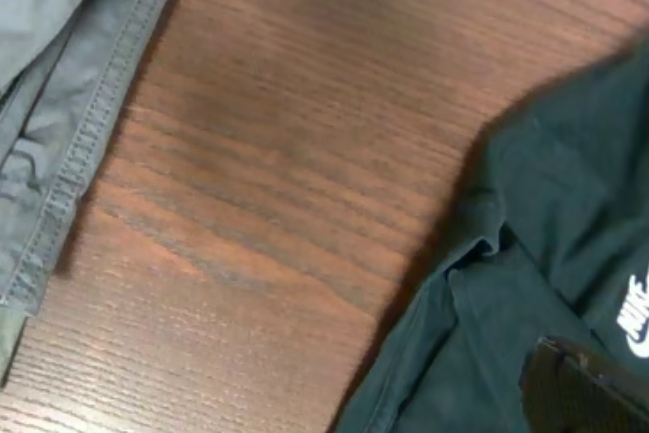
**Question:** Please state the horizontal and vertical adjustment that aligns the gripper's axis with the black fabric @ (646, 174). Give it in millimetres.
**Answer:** right 203 mm, then down 61 mm

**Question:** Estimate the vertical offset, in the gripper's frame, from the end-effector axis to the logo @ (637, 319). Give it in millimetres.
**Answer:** down 123 mm

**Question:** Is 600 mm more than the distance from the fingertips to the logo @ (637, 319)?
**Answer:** yes

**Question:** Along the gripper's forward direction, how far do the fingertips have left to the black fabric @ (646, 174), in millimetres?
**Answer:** ~195 mm

